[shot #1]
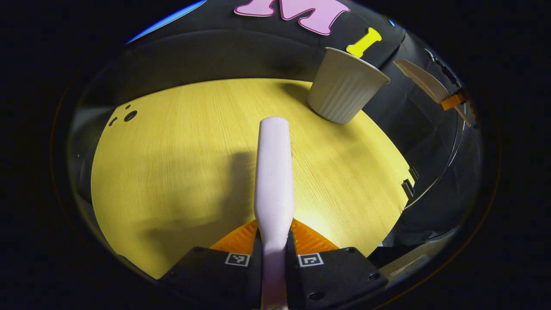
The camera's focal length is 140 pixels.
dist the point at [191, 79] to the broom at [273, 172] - 41.3 centimeters
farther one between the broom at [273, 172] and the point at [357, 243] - the point at [357, 243]
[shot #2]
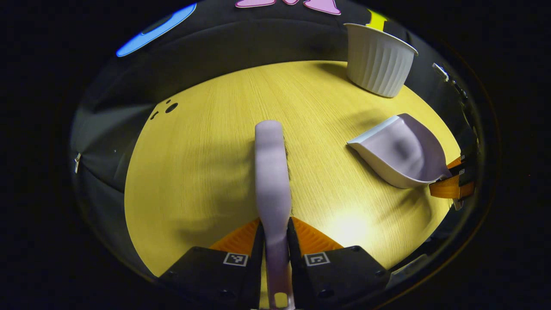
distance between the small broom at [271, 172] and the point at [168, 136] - 28.4 centimeters
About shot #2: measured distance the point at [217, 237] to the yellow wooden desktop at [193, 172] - 12.1 centimeters
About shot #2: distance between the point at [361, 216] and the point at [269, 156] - 14.6 centimeters
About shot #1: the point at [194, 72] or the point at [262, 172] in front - the point at [262, 172]
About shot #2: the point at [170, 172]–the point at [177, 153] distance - 4.3 centimeters
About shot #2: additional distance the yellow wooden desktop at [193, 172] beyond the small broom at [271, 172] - 7.4 centimeters
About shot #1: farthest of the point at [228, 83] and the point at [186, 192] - the point at [228, 83]
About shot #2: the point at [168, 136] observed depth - 24.7 centimeters
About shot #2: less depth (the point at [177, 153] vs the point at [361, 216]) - the point at [361, 216]
